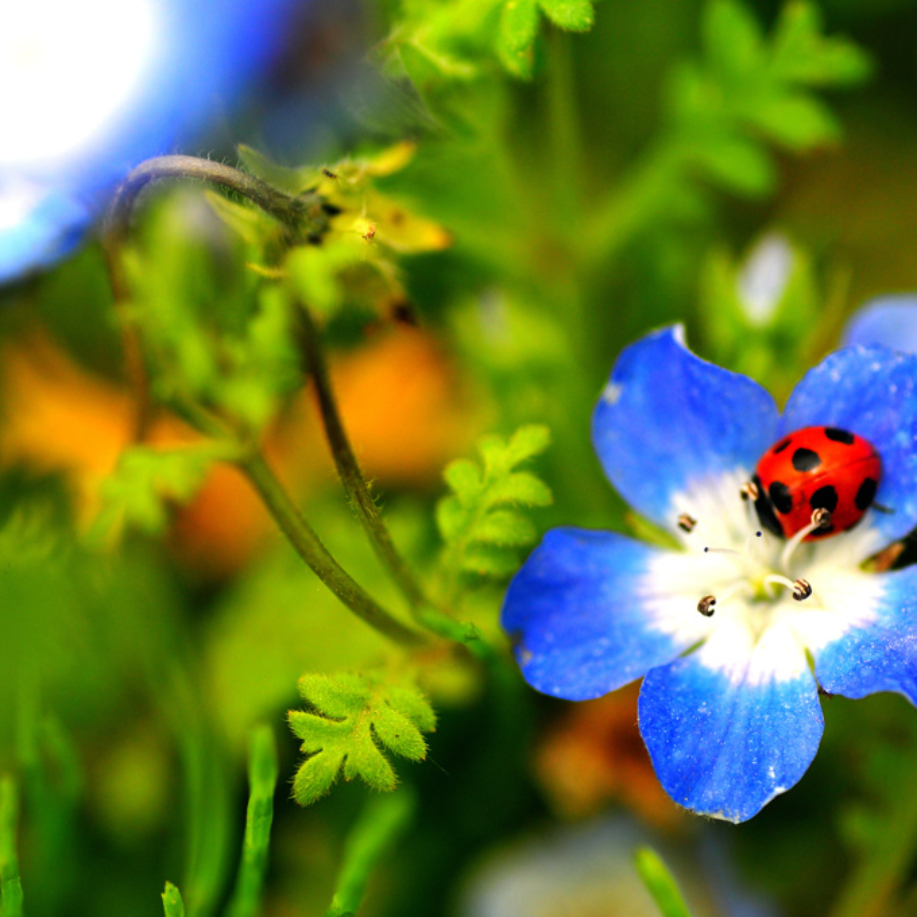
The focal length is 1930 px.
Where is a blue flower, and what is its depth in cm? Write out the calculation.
Position in the image: (755, 622)
Edge pixels: (660, 780), (838, 352)
Apparent size = √((838 - 660)² + (780 - 352)²) = 464 px
Real size ≈ 2.3 cm
Depth = focal length · real size / apparent size = 1930 · 2.3 / 464 = 9.6 cm
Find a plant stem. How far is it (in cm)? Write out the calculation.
Position in the image: (351, 463)
Edge pixels: (298, 305), (414, 610)
Apparent size = √((414 - 298)² + (610 - 305)²) = 326 px
Real size ≈ 1.6 cm
Depth = focal length · real size / apparent size = 1930 · 1.6 / 326 = 9.5 cm
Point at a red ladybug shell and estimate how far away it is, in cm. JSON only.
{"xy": [816, 480], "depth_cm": 9.2}
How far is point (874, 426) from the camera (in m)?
0.095
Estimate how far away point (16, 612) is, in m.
0.109
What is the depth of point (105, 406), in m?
0.140
